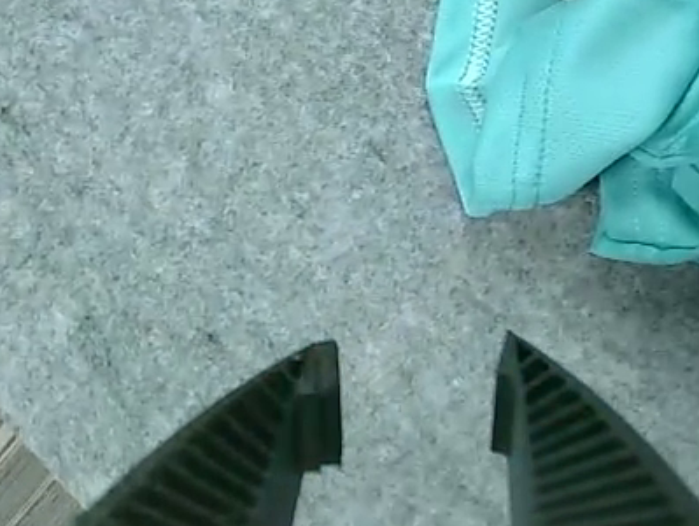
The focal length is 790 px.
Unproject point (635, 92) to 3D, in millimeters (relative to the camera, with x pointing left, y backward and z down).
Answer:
(-68, -183, -40)

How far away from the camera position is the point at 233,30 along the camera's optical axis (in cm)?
25.5

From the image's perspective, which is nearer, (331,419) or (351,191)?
(331,419)

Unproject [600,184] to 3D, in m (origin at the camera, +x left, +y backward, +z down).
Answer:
(-0.068, -0.212, -0.021)

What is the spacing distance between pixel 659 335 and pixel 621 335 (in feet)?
0.034

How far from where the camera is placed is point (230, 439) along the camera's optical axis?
108mm

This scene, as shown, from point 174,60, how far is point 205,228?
57mm

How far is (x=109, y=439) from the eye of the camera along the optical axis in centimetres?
27.5

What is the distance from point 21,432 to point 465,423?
15.6cm

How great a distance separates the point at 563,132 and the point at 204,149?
12.1cm

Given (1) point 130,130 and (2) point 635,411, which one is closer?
(2) point 635,411

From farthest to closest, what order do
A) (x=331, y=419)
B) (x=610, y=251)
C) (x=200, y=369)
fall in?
(x=200, y=369) → (x=610, y=251) → (x=331, y=419)

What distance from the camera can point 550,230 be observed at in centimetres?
23.0

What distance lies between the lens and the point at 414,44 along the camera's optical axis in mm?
239

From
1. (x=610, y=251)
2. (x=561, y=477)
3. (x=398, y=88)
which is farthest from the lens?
(x=398, y=88)

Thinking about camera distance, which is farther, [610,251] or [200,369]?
[200,369]

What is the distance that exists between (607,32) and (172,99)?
0.472ft

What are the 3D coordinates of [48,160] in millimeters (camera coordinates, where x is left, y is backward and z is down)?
(104, -277, -35)

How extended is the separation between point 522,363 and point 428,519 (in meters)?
0.133

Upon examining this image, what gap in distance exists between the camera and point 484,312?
237 mm

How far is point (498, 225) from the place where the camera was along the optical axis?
234 millimetres

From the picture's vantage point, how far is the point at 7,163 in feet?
0.922

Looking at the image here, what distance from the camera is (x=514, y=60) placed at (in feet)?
0.647
